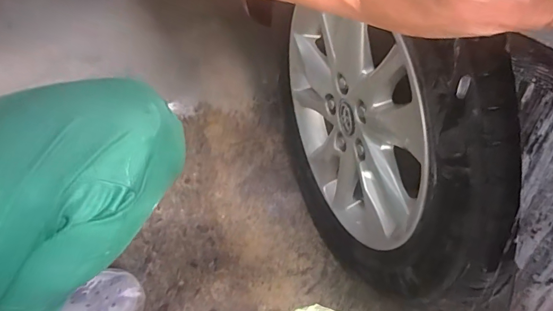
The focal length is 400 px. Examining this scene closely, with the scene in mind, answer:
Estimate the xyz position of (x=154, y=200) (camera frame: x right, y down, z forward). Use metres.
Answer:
(-0.142, 0.055, 0.487)

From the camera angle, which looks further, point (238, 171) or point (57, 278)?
point (238, 171)

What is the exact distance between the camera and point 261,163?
1013 millimetres

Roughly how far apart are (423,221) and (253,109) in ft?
2.545

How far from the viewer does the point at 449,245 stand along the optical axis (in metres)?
0.425

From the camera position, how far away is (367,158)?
2.007 ft

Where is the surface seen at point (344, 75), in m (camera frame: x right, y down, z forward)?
(0.106, -0.122, 0.616)

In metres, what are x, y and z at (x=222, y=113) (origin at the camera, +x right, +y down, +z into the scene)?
(-0.153, -0.118, 1.195)

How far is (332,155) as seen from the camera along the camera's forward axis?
0.734 metres

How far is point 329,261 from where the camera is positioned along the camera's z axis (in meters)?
0.797

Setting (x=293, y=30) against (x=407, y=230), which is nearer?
(x=407, y=230)

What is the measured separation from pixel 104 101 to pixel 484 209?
0.408 m

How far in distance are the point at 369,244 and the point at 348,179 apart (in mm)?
135

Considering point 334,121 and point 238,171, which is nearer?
point 334,121

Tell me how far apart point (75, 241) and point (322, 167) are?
47.0 cm

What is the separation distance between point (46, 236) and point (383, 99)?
1.436ft

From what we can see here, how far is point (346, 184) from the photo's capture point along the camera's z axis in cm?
74.5

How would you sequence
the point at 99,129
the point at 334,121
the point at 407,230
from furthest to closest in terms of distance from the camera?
the point at 334,121
the point at 407,230
the point at 99,129

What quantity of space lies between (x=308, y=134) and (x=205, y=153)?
13.52 inches

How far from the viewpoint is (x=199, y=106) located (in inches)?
48.52

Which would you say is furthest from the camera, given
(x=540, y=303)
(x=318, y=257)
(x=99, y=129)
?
(x=318, y=257)

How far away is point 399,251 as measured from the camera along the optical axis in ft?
1.823

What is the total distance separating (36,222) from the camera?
1.368ft
